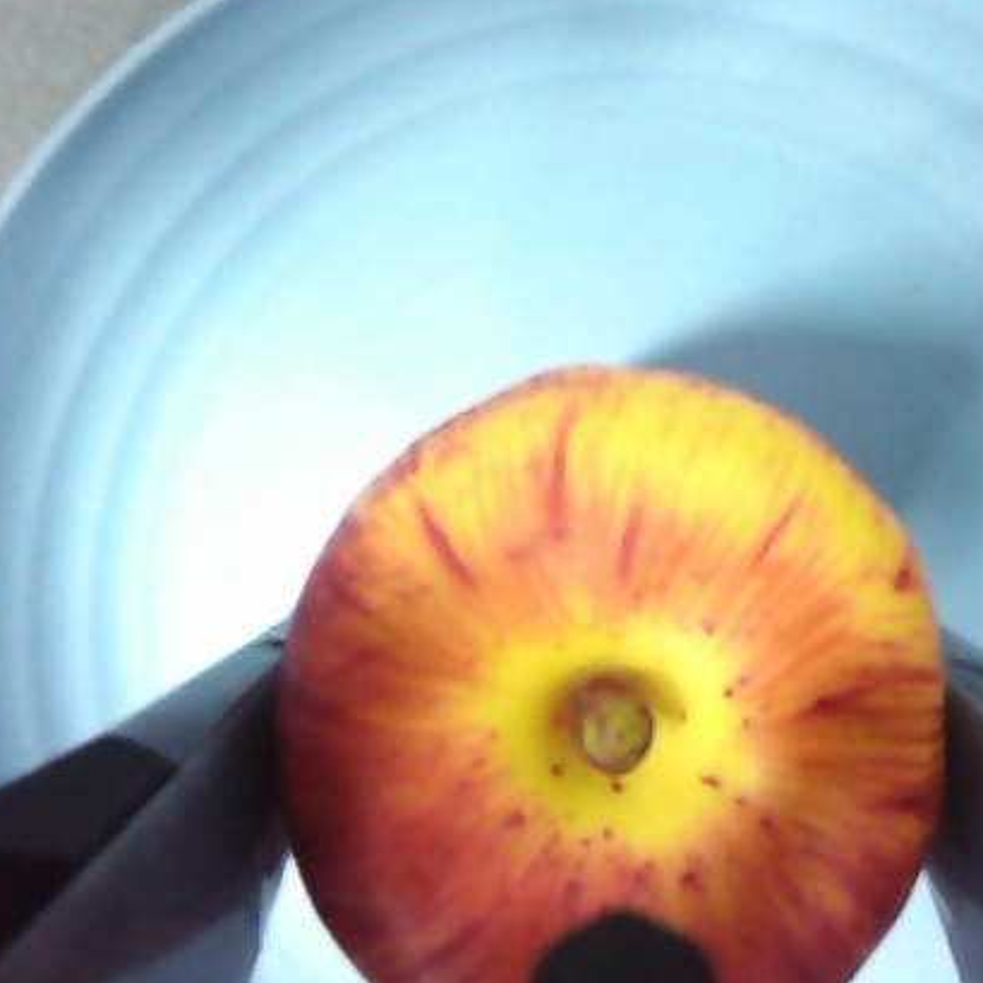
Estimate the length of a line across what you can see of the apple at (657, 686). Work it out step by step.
Actual size ≈ 6.1 cm
Opposite edges: (281, 686), (943, 686)
Size in the image = 943 − 281 = 662 px
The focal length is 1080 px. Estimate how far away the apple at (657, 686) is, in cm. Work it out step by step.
Distance = focal length × actual size / size in the image = 1080 × 6.1 / 662 = 10.0 cm
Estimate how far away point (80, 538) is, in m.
0.160
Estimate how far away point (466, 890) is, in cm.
9.3
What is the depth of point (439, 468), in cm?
9.7
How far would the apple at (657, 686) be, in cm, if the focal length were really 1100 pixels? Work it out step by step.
Distance = focal length × actual size / size in the image = 1100 × 6.1 / 662 = 10.1 cm
